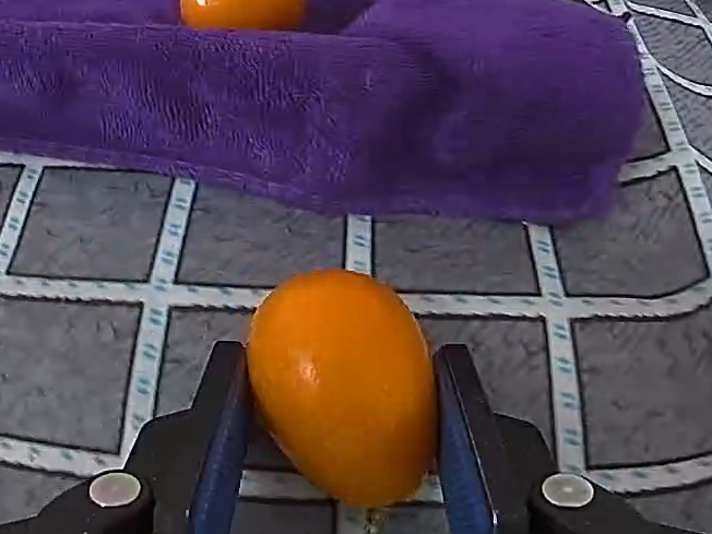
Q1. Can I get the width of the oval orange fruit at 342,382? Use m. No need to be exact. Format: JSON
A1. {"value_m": 0.03}

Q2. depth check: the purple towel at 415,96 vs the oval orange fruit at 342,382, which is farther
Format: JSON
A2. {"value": "purple towel"}

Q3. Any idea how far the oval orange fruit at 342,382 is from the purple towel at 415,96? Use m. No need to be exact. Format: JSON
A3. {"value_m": 0.07}

